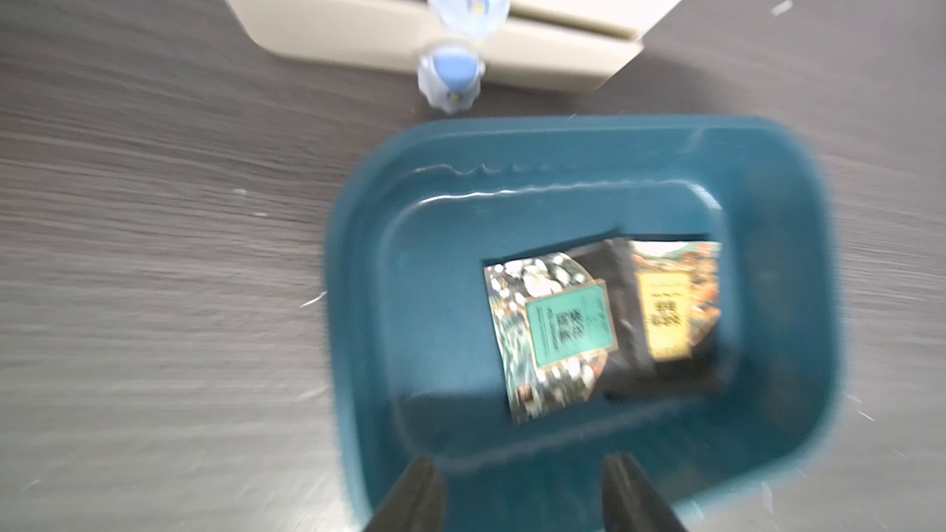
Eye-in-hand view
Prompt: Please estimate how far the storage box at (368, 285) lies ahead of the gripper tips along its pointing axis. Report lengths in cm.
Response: About 10.2 centimeters.

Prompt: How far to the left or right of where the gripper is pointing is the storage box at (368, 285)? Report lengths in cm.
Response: Left by 6.9 centimeters.

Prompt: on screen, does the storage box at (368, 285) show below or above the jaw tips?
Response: Above.

